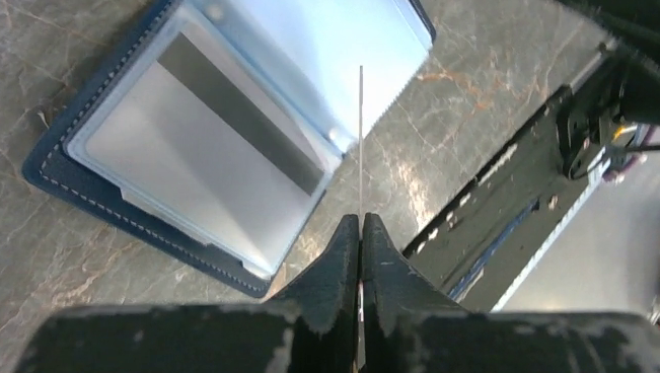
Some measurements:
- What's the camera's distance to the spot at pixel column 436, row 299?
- 3.2in
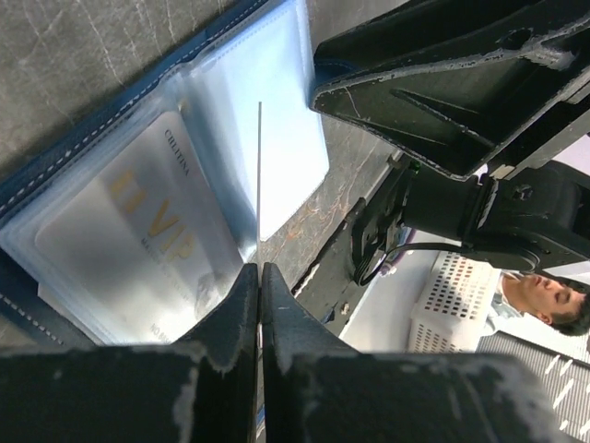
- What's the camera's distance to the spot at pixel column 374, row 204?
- 13.4in
